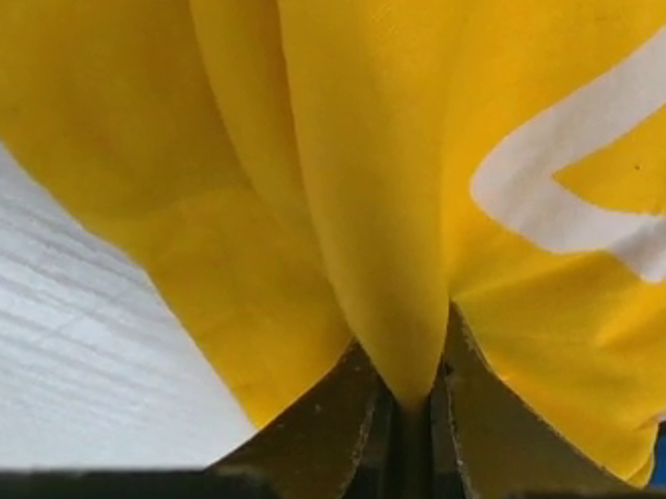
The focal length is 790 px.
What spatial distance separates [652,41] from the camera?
0.432 ft

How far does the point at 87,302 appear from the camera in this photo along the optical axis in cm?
15.2

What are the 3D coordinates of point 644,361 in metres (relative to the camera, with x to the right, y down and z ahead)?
(0.068, 0.024, 0.166)

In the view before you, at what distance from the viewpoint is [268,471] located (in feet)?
0.258

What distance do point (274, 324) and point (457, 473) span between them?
0.271 feet

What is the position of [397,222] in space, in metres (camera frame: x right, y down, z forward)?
(0.010, -0.004, 0.120)

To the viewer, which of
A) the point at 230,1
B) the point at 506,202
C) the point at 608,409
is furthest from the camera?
the point at 608,409

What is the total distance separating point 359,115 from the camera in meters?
0.113

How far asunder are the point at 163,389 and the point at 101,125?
62 mm

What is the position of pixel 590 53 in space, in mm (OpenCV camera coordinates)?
(45, -34, 132)

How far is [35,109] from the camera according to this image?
0.125 m

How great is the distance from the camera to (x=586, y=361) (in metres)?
0.161

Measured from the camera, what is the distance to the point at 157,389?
16.7 centimetres

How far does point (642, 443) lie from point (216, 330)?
0.099 m

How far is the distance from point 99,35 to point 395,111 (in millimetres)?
45

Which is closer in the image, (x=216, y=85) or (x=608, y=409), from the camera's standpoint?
(x=216, y=85)

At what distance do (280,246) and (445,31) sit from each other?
0.051 meters

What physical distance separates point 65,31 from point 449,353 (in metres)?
0.073

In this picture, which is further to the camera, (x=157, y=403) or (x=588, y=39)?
(x=157, y=403)

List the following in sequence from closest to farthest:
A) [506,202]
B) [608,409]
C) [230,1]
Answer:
[230,1]
[506,202]
[608,409]

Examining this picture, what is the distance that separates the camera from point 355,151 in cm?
11.5

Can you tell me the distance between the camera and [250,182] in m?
0.134

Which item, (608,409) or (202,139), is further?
(608,409)
